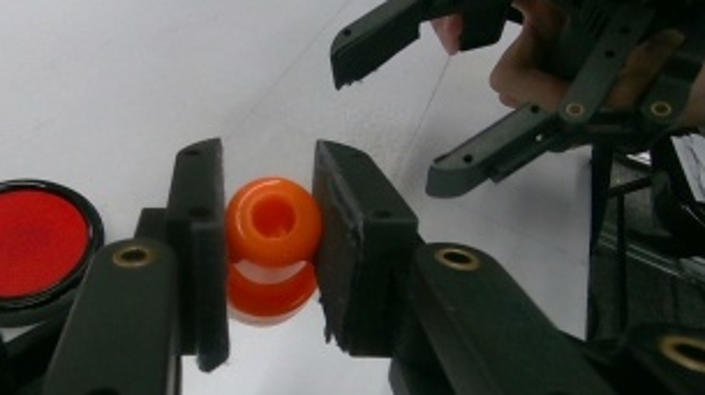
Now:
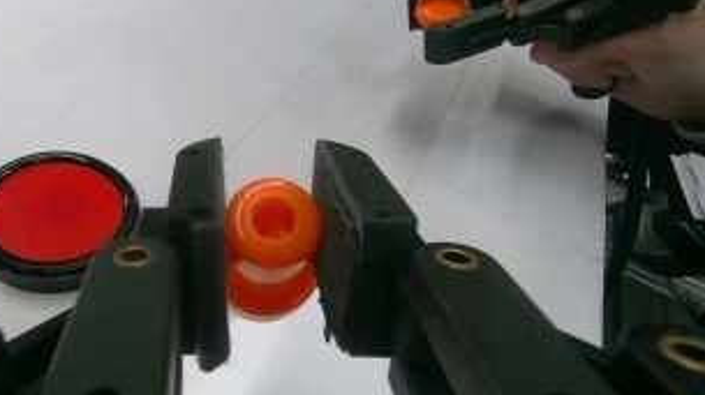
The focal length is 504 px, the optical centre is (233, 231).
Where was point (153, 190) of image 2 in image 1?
[121, 217]
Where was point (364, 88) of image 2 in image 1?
[341, 93]
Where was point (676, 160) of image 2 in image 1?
[676, 141]
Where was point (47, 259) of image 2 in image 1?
[8, 295]
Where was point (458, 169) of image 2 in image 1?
hidden
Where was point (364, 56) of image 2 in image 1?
hidden
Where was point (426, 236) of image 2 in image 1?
hidden
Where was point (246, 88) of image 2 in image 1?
[219, 100]
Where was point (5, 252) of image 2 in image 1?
out of view
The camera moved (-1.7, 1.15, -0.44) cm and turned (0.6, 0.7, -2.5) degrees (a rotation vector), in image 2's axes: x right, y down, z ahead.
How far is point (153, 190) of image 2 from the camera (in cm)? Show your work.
Match in image 1: (121, 217)
Lens distortion: small
With the camera's turn undone = (121, 217) rotated by (-0.6, -0.7, 2.5) degrees = (115, 217)
Parallax in x = 115 − 153 = -38 px
Pixels from centre = 115 − 233 = -118 px
Depth = (focal length × move right − pixels from centre × move ahead) / parallax = (504 × (-1.7) − (-118) × (-0.44)) / (-38) = (-856.8 − 51.92) / (-38) = -908.72 / (-38) = 23.9 cm
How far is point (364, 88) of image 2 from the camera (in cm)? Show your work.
Match in image 1: (341, 93)
Lens distortion: small
With the camera's turn undone = (341, 93) rotated by (-0.6, -0.7, 2.5) degrees = (340, 104)
Parallax in x = 340 − 364 = -24 px
Pixels from centre = 340 − 233 = 107 px
Depth = (focal length × move right − pixels from centre × move ahead) / parallax = (504 × (-1.7) − 107 × (-0.44)) / (-24) = (-856.8 − (-47.08)) / (-24) = -809.72 / (-24) = 33.7 cm
